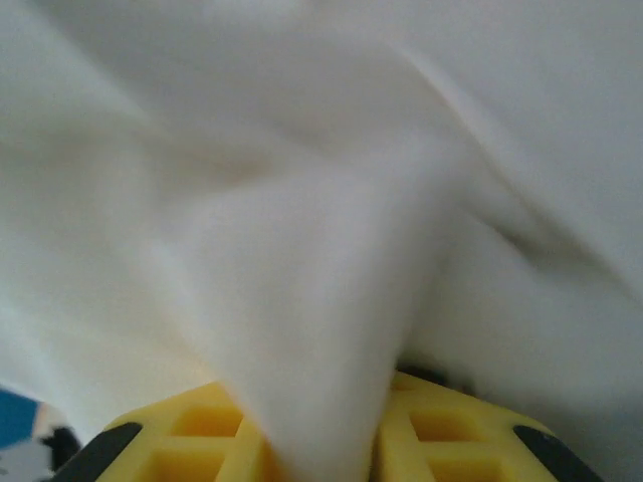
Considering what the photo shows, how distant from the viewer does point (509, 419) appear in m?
0.066

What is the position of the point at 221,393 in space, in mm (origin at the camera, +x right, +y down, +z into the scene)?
(-18, 29, 74)

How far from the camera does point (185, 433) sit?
0.224 feet

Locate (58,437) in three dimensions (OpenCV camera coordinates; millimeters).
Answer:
(-276, 208, 414)

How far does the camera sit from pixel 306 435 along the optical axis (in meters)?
0.068

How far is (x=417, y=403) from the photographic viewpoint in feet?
0.236

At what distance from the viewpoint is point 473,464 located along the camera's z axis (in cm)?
5.8

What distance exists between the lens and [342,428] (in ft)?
0.227

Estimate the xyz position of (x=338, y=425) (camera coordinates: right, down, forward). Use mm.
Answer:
(3, 32, 69)

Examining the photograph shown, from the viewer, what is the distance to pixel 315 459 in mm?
67

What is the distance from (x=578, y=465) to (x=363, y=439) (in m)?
0.032

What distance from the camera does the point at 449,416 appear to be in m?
0.071

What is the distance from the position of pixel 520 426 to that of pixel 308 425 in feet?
0.116

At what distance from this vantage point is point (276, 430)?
69mm
